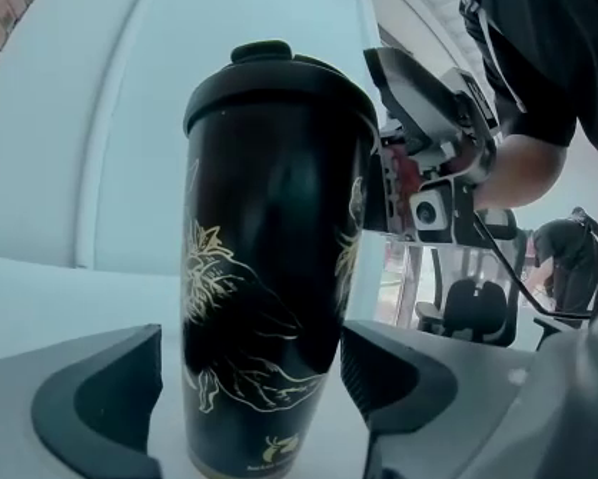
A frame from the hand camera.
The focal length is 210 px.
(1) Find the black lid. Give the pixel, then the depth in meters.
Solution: (282,85), 0.064 metres
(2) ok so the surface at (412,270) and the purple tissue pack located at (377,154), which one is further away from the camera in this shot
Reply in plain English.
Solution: I don't see the purple tissue pack anywhere in the frame.
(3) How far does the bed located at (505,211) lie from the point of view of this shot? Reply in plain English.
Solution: I can't see the bed here.
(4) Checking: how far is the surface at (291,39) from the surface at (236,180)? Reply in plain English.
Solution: Taking depth into account, the surface at (291,39) and the surface at (236,180) are 0.834 metres apart.
